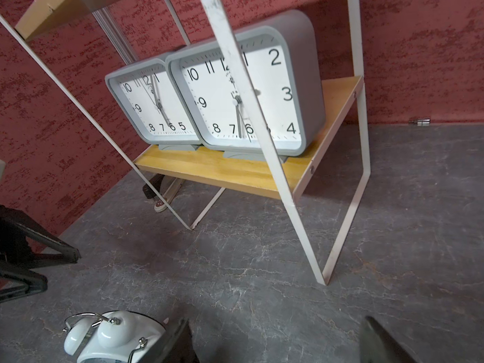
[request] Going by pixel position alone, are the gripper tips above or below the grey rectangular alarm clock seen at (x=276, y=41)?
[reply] In the camera image, the gripper tips are below the grey rectangular alarm clock seen at (x=276, y=41).
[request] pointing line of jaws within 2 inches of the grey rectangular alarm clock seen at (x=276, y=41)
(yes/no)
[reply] no
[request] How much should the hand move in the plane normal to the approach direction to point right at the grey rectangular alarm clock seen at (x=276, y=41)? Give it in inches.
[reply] The gripper should go 0.1 inches to the right and 4.3 inches up.
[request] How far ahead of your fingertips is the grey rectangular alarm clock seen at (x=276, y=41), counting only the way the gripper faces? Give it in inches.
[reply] Looks like 5.5 inches.
